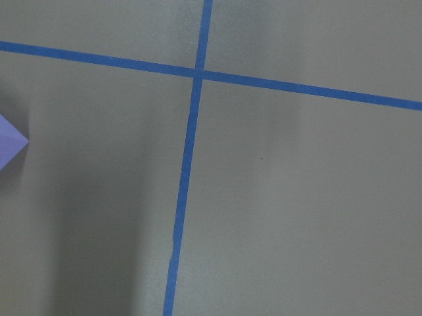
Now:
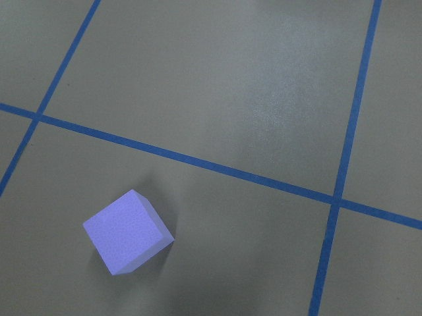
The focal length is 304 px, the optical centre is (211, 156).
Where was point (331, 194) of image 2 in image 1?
[193, 67]
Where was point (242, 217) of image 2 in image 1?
[100, 105]
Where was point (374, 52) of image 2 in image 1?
out of view
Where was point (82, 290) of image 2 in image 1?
out of view
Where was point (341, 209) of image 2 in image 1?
[204, 80]
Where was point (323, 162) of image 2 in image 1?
[182, 32]
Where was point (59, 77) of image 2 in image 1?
out of view
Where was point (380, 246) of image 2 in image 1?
[244, 112]
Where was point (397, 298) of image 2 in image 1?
[261, 158]
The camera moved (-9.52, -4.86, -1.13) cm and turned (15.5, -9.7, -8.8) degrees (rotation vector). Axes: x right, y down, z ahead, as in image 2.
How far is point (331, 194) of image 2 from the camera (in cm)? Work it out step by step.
In image 1: (193, 67)
Lens distortion: small
Corrected for the turn = (193, 67) rotated by (-15.5, 9.7, 8.8) degrees = (252, 153)
Shift in x = 252 − 331 = -79 px
Pixels from centre = 252 − 211 = 41 px
Depth = (focal length × move right − pixels from centre × move ahead) / shift = (304 × (-9.52) − 41 × (-1.13)) / (-79) = (-2894.08 − (-46.33)) / (-79) = -2847.75 / (-79) = 36.0 cm
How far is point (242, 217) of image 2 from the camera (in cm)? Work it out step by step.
In image 1: (100, 105)
Lens distortion: small
Corrected for the turn = (100, 105) rotated by (-15.5, 9.7, 8.8) degrees = (159, 176)
Shift in x = 159 − 242 = -83 px
Pixels from centre = 159 − 211 = -52 px
Depth = (focal length × move right − pixels from centre × move ahead) / shift = (304 × (-9.52) − (-52) × (-1.13)) / (-83) = (-2894.08 − 58.76) / (-83) = -2952.84 / (-83) = 35.6 cm
